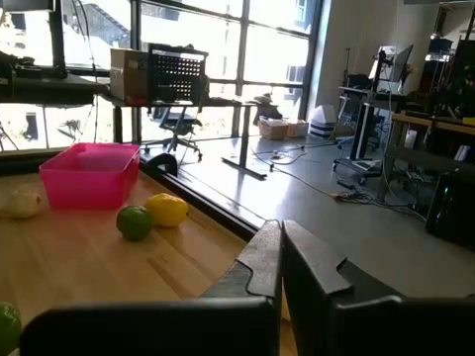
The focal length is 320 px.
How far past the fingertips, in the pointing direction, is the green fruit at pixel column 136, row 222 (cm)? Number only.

29.0

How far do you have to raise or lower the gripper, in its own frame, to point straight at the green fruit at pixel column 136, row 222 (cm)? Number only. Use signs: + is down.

15.3

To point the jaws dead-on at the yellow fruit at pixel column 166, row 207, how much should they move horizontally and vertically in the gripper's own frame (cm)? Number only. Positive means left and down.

[14.1, 14.9]

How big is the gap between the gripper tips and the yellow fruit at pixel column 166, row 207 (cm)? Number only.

38.9

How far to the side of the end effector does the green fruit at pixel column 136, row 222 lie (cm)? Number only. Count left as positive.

17.2

